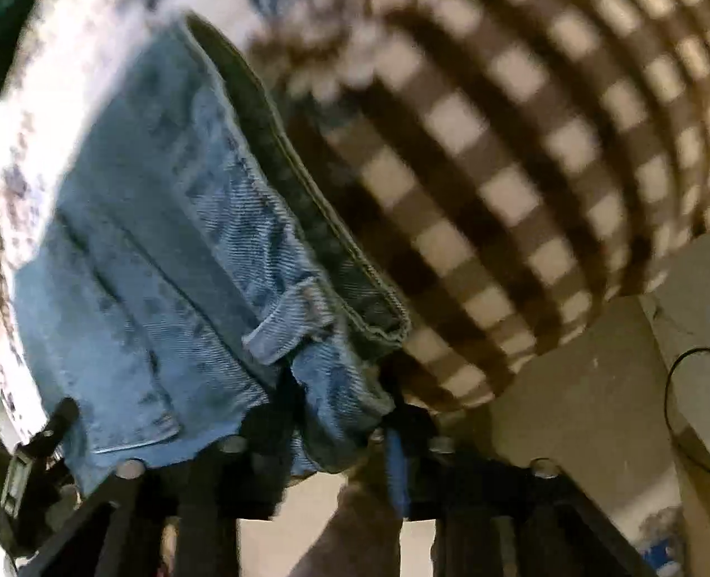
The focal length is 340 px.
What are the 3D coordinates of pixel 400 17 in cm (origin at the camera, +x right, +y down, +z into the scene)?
(1.9, -10.4, 10.0)

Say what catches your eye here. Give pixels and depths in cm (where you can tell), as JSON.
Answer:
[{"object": "pants", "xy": [155, 269], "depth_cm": 12.5}, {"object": "black cable", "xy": [668, 387]}, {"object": "pale floor", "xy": [579, 414]}]

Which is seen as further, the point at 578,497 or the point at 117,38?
the point at 117,38

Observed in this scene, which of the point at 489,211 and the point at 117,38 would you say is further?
the point at 117,38

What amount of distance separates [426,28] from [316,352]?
12.2cm

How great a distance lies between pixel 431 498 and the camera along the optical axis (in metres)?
0.064

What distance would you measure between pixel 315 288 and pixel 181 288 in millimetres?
64

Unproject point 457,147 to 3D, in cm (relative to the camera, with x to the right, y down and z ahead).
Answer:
(3.6, -4.8, 10.7)

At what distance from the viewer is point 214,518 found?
5.1 centimetres

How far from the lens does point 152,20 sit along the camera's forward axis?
5.49 inches

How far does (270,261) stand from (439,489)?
77mm

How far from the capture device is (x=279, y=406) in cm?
9.5

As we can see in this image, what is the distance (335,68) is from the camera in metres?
0.114

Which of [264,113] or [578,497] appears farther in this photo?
[264,113]

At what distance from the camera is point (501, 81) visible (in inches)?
3.77

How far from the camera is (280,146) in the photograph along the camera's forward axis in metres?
0.097

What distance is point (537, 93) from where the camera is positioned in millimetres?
93

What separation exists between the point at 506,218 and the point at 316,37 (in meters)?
0.106
